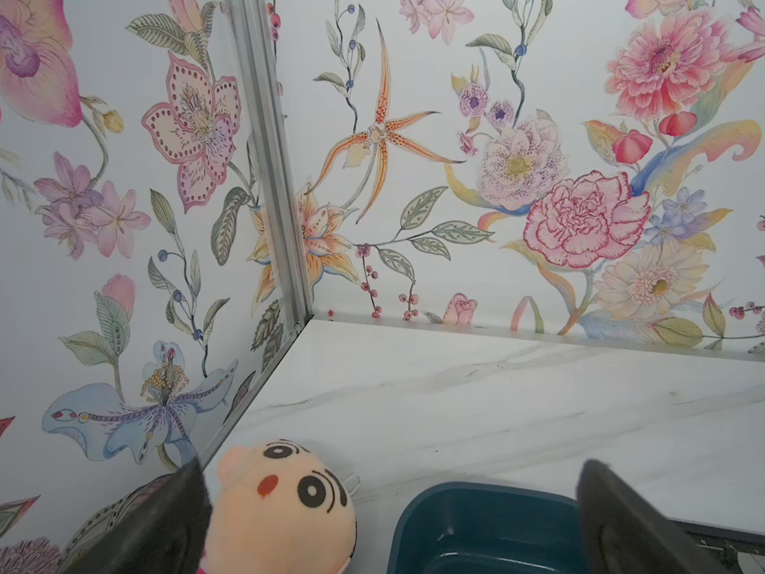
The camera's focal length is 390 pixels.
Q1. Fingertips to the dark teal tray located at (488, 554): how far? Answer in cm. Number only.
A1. 28.6

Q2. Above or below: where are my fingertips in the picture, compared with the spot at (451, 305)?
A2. below

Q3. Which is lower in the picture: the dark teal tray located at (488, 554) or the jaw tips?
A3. the dark teal tray located at (488, 554)

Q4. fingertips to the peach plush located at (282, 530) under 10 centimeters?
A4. no

